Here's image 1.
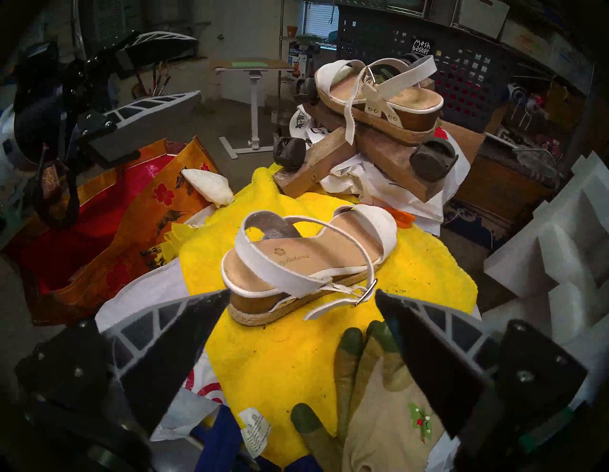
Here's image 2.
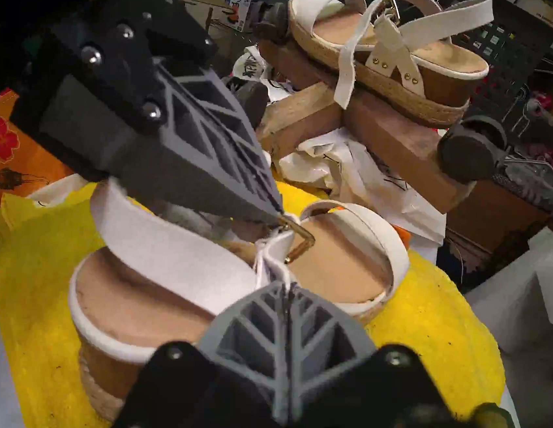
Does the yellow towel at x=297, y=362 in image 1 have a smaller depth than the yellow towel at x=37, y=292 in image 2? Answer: no
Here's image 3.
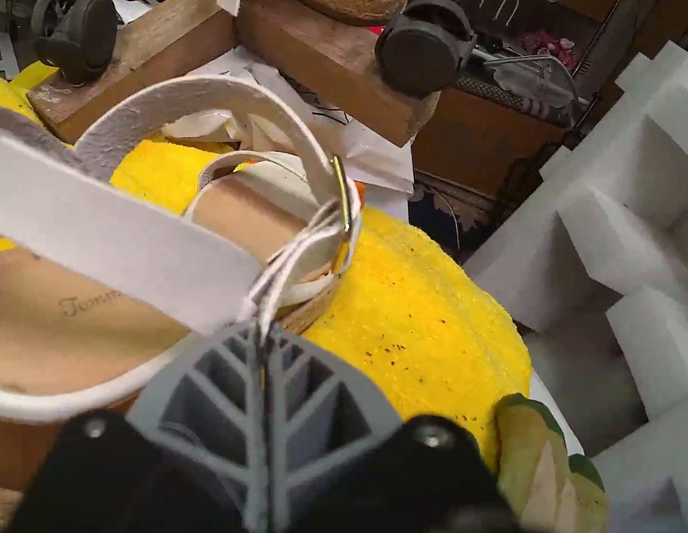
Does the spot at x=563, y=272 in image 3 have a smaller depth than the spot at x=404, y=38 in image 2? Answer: no
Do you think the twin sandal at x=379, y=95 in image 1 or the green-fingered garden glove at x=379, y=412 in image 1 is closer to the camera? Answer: the green-fingered garden glove
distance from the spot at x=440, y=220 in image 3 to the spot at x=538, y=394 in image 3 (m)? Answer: 1.706 meters
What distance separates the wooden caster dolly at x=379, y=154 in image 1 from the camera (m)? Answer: 0.333 meters
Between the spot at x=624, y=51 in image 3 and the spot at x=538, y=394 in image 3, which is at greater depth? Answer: the spot at x=624, y=51 in image 3
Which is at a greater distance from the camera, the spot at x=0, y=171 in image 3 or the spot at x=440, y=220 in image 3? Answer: the spot at x=440, y=220 in image 3
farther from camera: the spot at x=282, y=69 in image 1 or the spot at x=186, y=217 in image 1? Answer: the spot at x=282, y=69 in image 1
